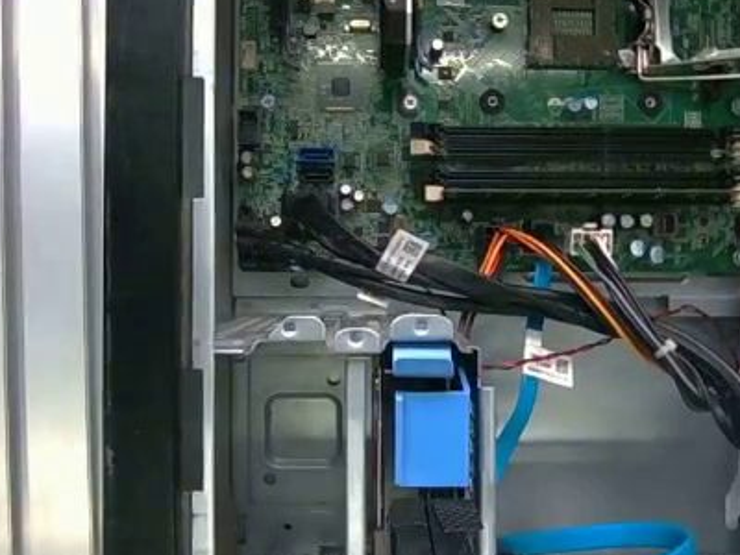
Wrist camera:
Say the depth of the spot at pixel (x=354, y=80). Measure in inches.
13.5 inches
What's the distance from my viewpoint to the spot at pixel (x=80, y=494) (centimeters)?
36.7 centimeters
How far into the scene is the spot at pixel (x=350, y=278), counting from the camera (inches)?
11.4 inches
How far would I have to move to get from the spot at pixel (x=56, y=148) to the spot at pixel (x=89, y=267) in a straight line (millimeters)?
61 millimeters
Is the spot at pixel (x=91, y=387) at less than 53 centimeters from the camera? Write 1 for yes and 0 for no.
1
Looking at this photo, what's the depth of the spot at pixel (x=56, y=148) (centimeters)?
36.2 centimeters
